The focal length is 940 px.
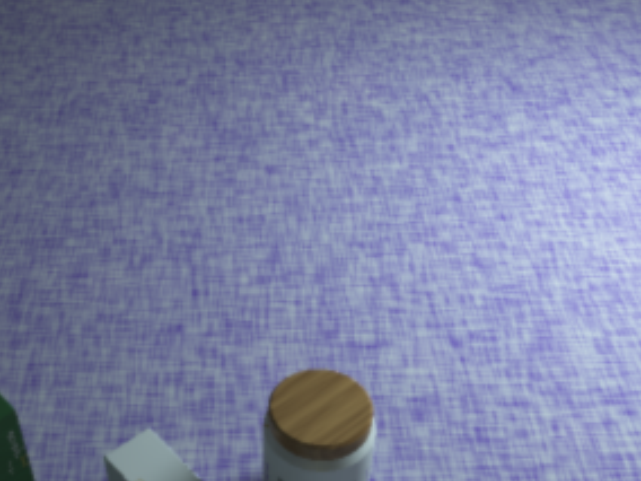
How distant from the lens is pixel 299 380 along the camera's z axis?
0.606m

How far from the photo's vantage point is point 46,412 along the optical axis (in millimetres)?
703

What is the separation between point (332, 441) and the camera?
56.9cm

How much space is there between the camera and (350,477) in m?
0.589

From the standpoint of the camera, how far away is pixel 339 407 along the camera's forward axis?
590 mm

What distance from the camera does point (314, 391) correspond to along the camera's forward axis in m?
0.599
